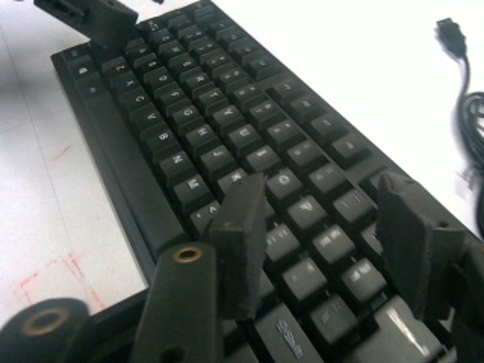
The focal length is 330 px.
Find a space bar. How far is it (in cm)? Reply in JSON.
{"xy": [153, 215], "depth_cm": 15.2}
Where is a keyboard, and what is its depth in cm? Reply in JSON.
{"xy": [198, 114], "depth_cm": 18.8}
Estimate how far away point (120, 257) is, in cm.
15.9
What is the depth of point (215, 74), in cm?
21.1
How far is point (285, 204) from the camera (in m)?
0.154
